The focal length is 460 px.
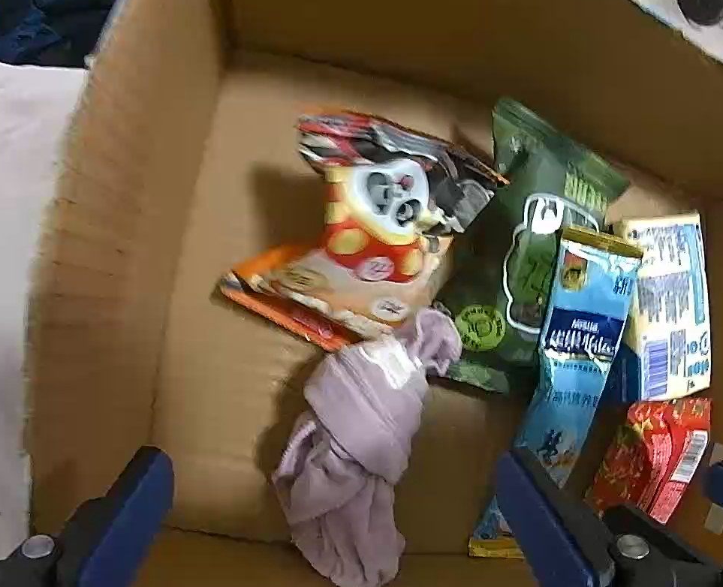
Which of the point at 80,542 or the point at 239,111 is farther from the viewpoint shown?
the point at 239,111

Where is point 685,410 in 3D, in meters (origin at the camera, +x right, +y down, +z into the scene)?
(0.174, 0.059, 0.198)

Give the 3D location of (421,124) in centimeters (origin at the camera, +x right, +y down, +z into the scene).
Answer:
(3.0, -8.2, 21.3)

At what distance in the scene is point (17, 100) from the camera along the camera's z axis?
0.20m

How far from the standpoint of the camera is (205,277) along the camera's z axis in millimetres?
195

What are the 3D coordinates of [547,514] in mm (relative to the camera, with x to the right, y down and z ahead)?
(41, 47, 86)

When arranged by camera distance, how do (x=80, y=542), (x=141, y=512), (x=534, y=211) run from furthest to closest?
1. (x=534, y=211)
2. (x=141, y=512)
3. (x=80, y=542)

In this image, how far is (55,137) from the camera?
7.93 inches

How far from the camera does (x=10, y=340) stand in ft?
0.61

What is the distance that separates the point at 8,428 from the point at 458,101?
286mm

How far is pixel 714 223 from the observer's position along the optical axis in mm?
244

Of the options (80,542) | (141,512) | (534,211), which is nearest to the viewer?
(80,542)

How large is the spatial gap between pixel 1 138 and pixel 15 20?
1.557 feet

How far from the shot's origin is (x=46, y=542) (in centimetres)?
6.0

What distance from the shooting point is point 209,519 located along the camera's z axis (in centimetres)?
19.0

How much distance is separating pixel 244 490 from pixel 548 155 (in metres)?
0.20

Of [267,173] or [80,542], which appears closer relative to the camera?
[80,542]

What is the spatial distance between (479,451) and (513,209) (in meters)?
0.12

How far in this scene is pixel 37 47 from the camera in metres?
0.45

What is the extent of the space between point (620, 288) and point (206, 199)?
0.625ft

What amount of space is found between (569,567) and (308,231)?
6.51 inches

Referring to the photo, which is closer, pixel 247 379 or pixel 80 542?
pixel 80 542

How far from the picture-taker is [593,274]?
187mm
